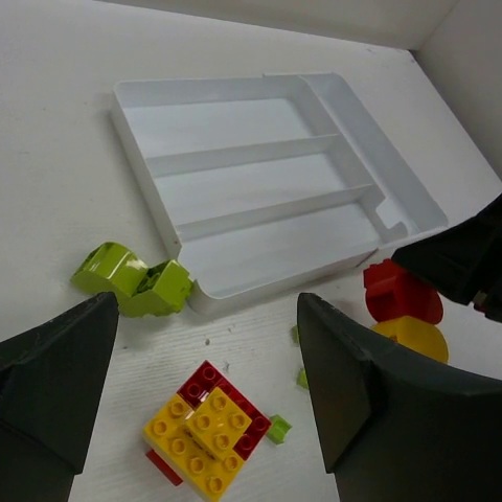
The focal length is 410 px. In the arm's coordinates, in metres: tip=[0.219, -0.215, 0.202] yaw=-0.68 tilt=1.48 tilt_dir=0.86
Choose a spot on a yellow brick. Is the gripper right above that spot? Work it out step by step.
Yellow brick: pixel (218, 424)
Spot straight below the gripper: (138, 416)
Error right in the image ~ 0.041 m
Error up in the image ~ -0.017 m
Image right, in the arm's axes = (cos(yaw), sin(yaw)) = (cos(-0.68), sin(-0.68)) = (0.778, -0.629)
Image up, in the arm's axes = (-sin(yaw), cos(yaw)) = (0.629, 0.778)
Move = error right * image right + error up * image up = 0.041 * (0.778, -0.629) + (-0.017) * (0.629, 0.778) = (0.021, -0.039) m
Goal = tip + move = (0.219, -0.215) + (0.021, -0.039) = (0.240, -0.254) m
Length of the move = sqrt(0.021**2 + (-0.039)**2) = 0.044 m
Lined up (within 0.02 m)? 0.044 >= 0.02, so no
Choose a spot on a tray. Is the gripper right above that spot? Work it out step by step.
Tray: pixel (273, 182)
Spot straight below the gripper: (138, 416)
Error right in the image ~ 0.124 m
Error up in the image ~ 0.265 m
Image right, in the arm's axes = (cos(yaw), sin(yaw)) = (cos(-0.68), sin(-0.68)) = (0.778, -0.629)
Image up, in the arm's axes = (-sin(yaw), cos(yaw)) = (0.629, 0.778)
Move = error right * image right + error up * image up = 0.124 * (0.778, -0.629) + 0.265 * (0.629, 0.778) = (0.263, 0.128) m
Goal = tip + move = (0.219, -0.215) + (0.263, 0.128) = (0.482, -0.087) m
Length of the move = sqrt(0.263**2 + 0.128**2) = 0.292 m
Lined up (within 0.02 m)? 0.292 >= 0.02, so no
